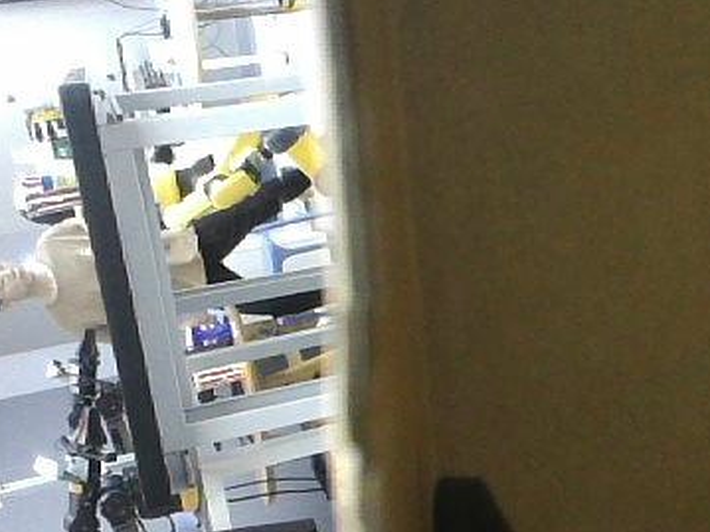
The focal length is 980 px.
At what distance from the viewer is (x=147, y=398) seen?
4.597 ft

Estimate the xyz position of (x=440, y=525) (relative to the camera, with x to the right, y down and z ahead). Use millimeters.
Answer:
(9, 28, 103)

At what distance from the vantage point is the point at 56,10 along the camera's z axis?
15.303 ft

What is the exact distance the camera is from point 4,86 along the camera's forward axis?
4668 millimetres

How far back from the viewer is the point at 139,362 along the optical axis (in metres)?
1.385

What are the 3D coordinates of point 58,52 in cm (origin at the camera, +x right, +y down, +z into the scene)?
(-136.8, -98.9, 469.2)

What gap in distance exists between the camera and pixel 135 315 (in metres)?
1.370

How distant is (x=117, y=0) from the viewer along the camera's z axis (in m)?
4.738

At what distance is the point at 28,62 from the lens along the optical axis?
4.672 meters

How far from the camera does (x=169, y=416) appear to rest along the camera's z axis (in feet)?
4.687

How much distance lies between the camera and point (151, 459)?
4.665 feet
